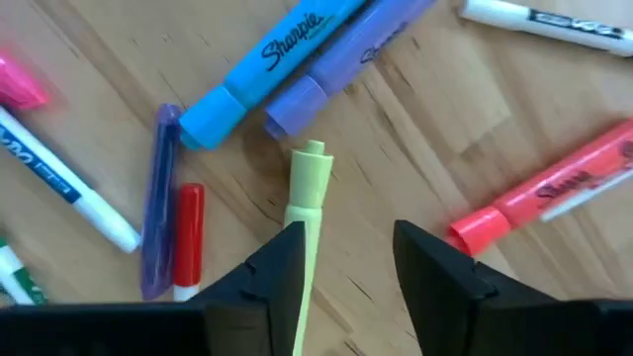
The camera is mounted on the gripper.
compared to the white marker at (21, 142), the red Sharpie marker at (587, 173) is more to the right in this shot.
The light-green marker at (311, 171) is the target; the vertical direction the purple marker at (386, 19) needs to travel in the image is down.
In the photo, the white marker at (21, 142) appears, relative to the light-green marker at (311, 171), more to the left.
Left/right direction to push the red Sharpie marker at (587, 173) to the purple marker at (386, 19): left.
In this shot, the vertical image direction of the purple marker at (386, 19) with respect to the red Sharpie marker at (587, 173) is up.
